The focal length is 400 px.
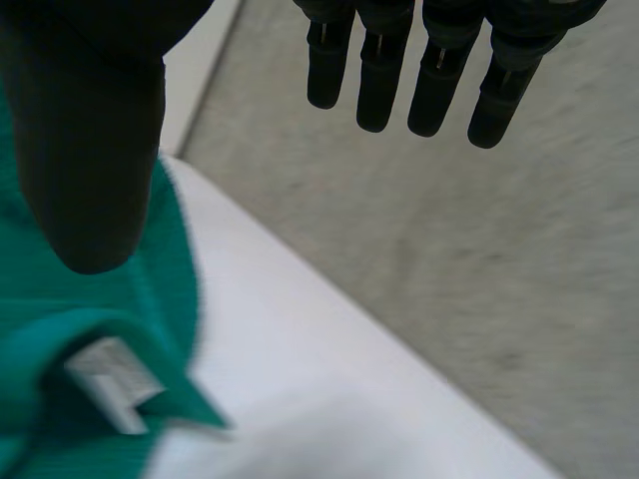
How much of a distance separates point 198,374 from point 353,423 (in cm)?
14.1

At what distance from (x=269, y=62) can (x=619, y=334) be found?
701 mm

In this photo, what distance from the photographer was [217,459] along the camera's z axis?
0.243m

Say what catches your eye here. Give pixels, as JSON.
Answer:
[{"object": "white label", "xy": [109, 384]}, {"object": "towel", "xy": [120, 328]}]

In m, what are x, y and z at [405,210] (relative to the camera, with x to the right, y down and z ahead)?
(0.129, -0.037, 0.564)

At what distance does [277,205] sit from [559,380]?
1.623ft

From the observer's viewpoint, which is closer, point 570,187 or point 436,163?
point 570,187

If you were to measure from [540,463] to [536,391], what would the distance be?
0.075m

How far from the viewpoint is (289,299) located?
1.622 feet

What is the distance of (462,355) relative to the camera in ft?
1.640

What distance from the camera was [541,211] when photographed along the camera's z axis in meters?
0.459

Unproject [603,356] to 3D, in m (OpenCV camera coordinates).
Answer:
(0.305, 0.128, 0.413)

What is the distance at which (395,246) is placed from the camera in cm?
56.9

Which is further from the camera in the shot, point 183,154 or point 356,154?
point 183,154

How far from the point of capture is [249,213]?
2.486 feet

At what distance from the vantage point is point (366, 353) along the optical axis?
0.463 meters

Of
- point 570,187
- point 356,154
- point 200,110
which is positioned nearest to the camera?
point 570,187

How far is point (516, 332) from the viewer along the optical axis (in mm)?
465
